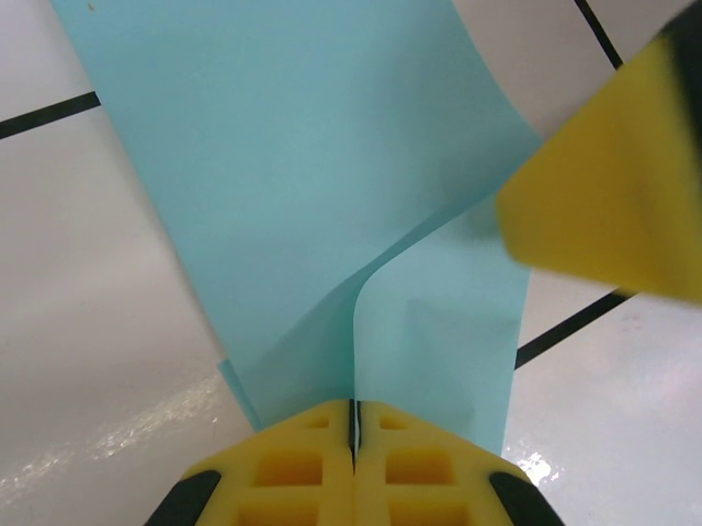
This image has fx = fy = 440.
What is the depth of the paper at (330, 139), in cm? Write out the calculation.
Physical span ≈ 9.5 cm
Edge pixels: (161, 217), (485, 68)
Span in the image = sqrt((485 - 161)^2 + (217 - 68)^2) = 357 px
Distance from the camera = focal length * physical span / span in the image = 440 * 9.5 / 357 = 11.7 cm
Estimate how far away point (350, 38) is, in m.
0.115
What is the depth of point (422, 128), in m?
0.114
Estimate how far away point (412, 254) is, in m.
0.106
